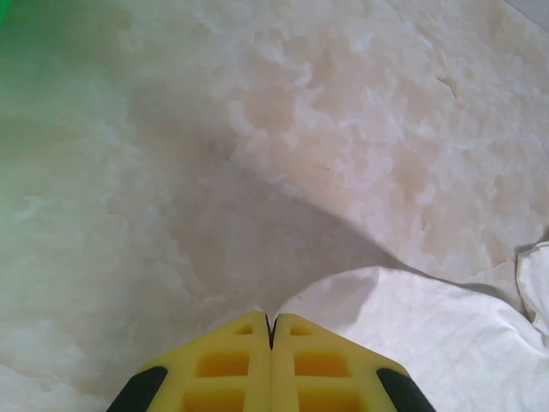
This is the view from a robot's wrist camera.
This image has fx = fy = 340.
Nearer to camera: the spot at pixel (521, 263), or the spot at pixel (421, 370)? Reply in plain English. The closer one is the spot at pixel (421, 370).
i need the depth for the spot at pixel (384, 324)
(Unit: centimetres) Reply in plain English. Roughly 26.8 cm.
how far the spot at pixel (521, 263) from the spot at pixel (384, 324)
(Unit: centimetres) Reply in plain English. ~17.5 cm
